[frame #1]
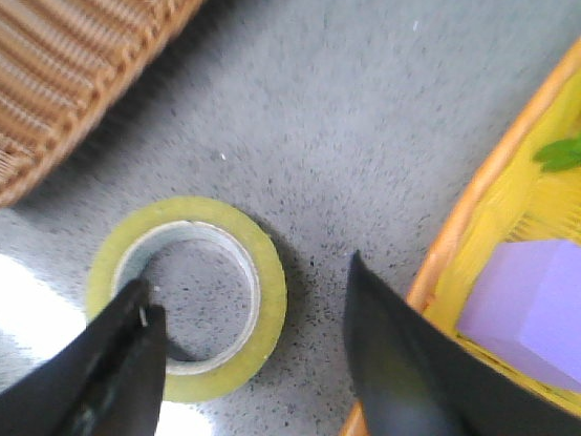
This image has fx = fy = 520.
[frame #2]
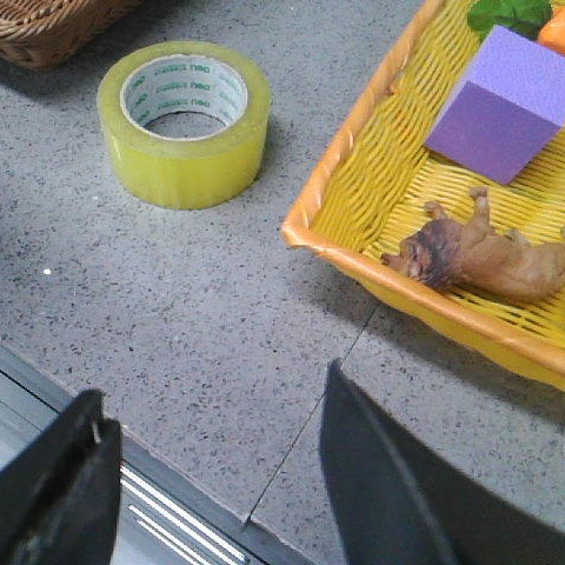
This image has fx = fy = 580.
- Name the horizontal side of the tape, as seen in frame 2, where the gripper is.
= right
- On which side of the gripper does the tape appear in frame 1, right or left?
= left
